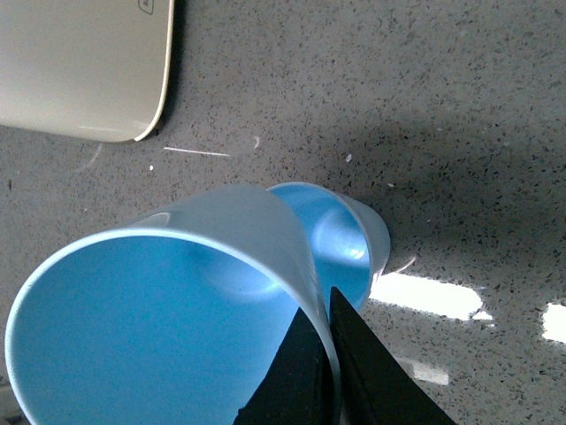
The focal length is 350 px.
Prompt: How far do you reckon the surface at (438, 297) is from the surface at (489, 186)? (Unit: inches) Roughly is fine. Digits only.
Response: 3

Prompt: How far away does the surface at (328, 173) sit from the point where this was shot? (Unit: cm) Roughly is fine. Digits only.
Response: 25

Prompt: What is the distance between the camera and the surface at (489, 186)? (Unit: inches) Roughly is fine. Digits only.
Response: 8

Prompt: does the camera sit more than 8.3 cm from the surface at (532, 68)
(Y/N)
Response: Y

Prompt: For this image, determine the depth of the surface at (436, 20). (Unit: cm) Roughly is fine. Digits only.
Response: 21

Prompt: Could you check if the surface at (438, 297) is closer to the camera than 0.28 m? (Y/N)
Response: Y

